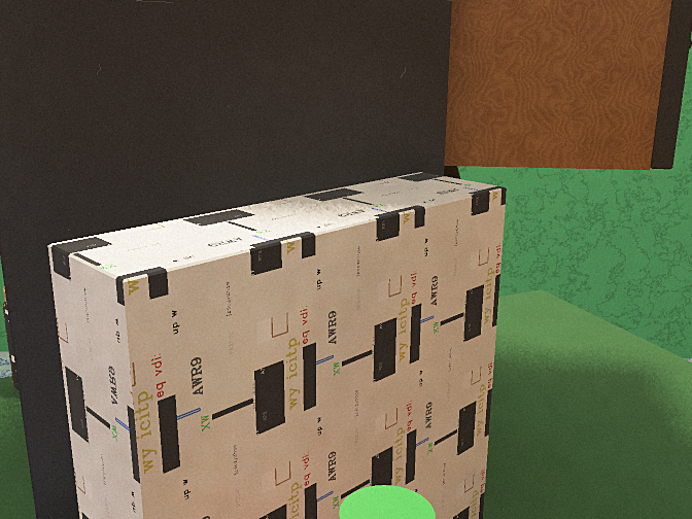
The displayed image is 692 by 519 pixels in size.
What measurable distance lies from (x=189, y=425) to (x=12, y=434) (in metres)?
0.529

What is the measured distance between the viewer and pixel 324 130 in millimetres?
437

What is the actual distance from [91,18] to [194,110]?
0.256ft

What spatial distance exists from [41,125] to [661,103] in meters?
0.364

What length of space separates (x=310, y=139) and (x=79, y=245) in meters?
0.193

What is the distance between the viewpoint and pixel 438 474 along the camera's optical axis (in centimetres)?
39.5

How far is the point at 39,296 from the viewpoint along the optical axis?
0.487 m

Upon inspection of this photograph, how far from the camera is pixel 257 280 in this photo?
0.278 m

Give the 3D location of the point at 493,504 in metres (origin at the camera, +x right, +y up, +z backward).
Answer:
(0.122, -0.202, -0.619)

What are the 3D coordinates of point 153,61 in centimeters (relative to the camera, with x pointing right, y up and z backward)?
(-11.2, 11.5, -43.4)

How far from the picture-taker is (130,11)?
1.401 ft

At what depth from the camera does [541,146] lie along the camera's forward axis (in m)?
0.441

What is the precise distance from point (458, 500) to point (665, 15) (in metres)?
0.291

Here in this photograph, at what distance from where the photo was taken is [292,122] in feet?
1.434

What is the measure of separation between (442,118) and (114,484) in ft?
0.866

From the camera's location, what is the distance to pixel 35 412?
51.3 centimetres

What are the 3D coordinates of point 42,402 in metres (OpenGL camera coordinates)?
(-0.208, -0.098, -0.510)

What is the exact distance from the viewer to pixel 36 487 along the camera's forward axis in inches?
20.95
